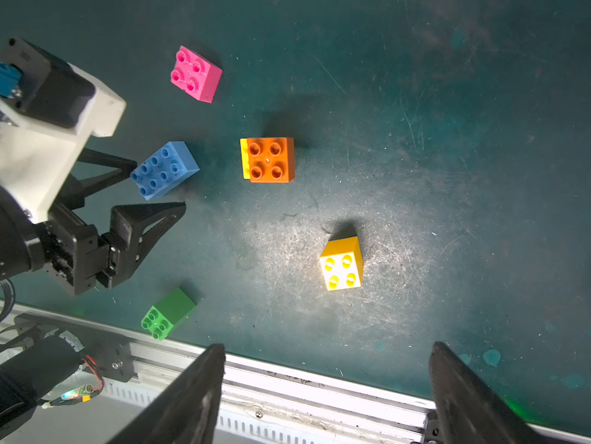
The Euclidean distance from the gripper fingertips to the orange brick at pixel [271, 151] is 13.8 centimetres.
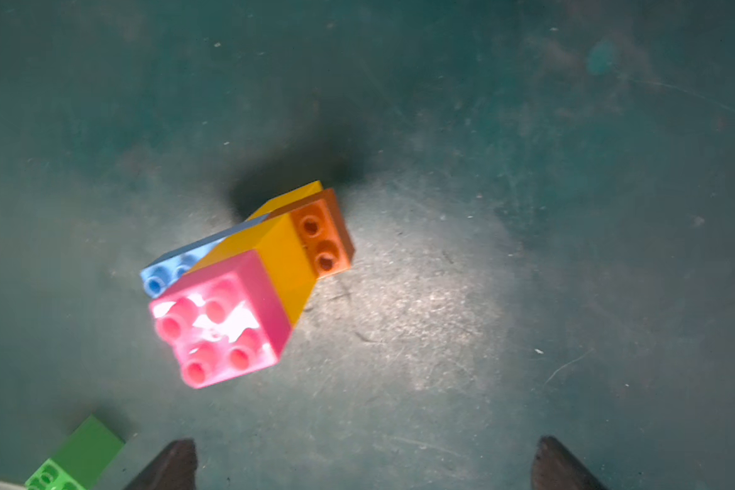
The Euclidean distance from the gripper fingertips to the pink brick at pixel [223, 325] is 5.9 centimetres.
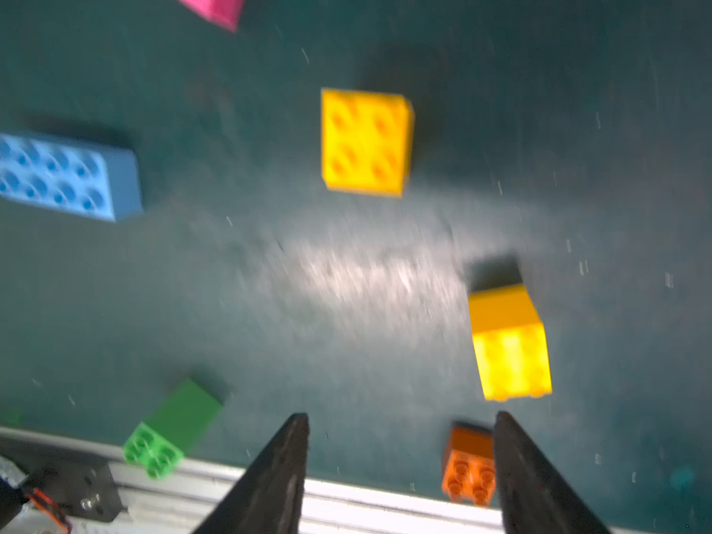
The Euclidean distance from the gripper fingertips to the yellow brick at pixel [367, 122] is 10.1 centimetres.
